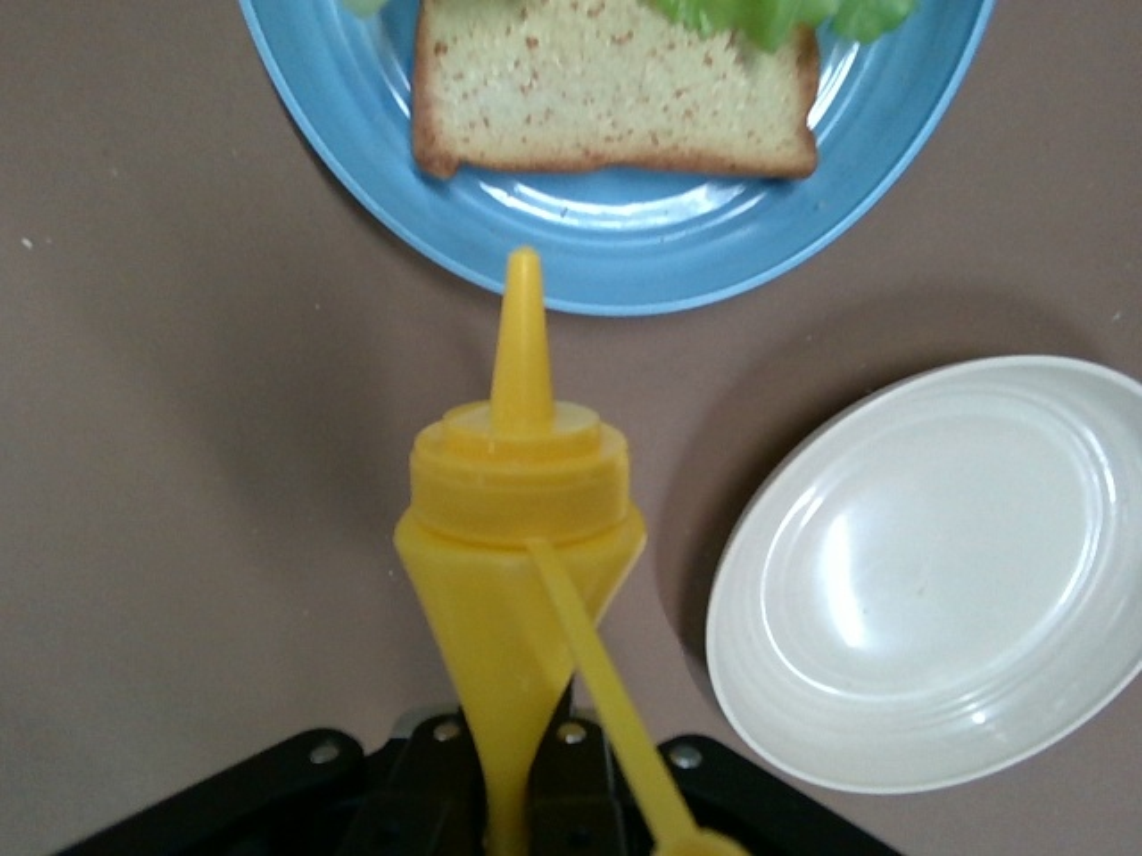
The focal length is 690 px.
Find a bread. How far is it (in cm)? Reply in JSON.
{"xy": [525, 84], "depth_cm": 18.4}
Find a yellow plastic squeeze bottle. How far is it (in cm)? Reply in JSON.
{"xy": [518, 468], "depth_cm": 11.6}
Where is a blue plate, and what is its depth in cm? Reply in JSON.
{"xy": [632, 241], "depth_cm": 21.3}
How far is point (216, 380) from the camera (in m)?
0.227
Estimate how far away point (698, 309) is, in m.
0.234
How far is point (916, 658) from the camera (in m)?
0.301
